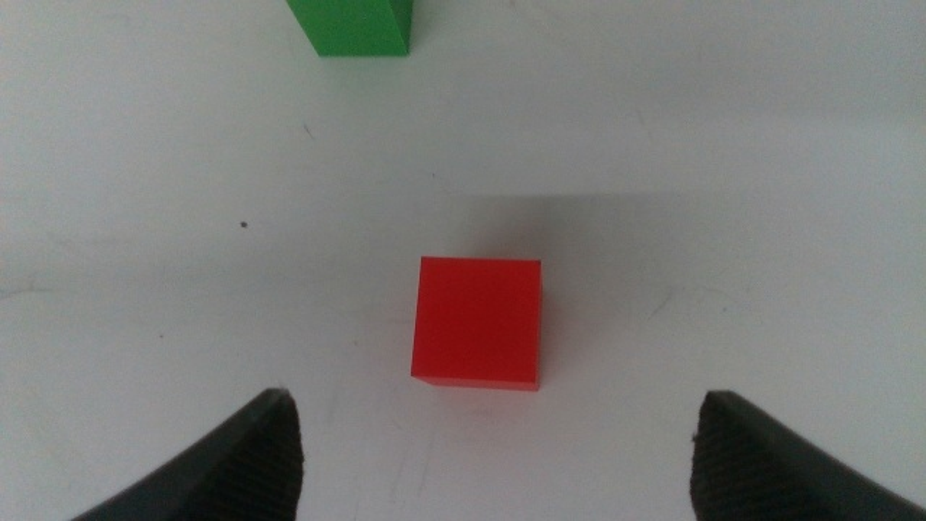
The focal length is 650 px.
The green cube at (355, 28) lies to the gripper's left.
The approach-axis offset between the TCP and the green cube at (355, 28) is 0.248 metres.
